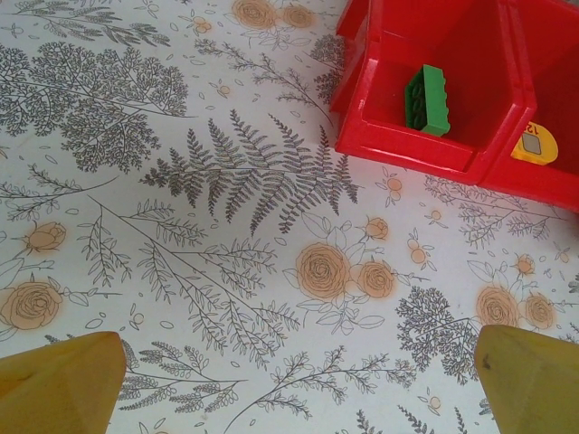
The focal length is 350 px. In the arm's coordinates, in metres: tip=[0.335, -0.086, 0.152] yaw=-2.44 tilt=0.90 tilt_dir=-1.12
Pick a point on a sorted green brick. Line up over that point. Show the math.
Sorted green brick: pixel (427, 99)
Spot straight below the gripper: (234, 359)
Error right in the picture ≈ 0.142 m
Error up in the picture ≈ 0.194 m
Picture right, in the arm's axes = (cos(yaw), sin(yaw)) = (cos(-2.44), sin(-2.44)) = (-0.764, -0.645)
Picture up, in the arm's axes = (-sin(yaw), cos(yaw)) = (0.645, -0.764)
Move = error right × picture right + error up × picture up = 0.142 × (-0.764, -0.645) + 0.194 × (0.645, -0.764) = (0.017, -0.240) m
New position = tip + move = (0.335, -0.086) + (0.017, -0.240) = (0.352, -0.326) m
Distance to move = √(0.017² + (-0.240)²) = 0.241 m
Already lined up (within 0.02 m)? 0.241 ≥ 0.02, so no
